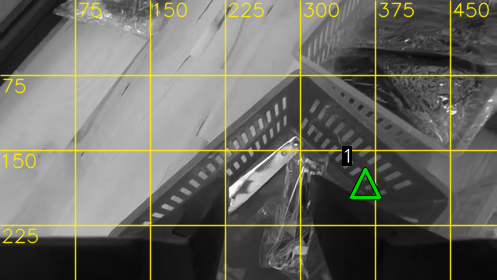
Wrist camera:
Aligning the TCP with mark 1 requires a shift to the right.
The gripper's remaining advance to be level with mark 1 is 2.3 inches.
